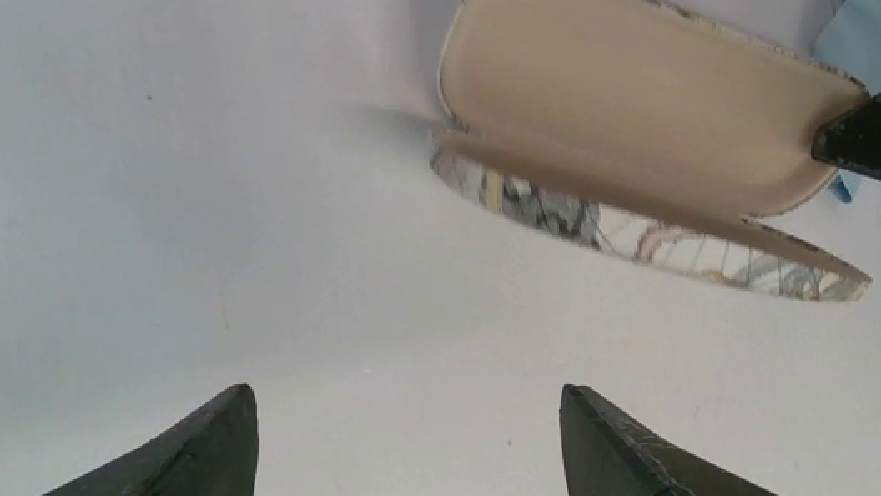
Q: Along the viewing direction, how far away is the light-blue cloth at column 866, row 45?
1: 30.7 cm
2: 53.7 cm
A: 1
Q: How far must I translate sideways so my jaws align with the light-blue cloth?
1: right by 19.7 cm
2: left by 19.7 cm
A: 1
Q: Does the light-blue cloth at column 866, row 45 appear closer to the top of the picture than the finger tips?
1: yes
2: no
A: 1
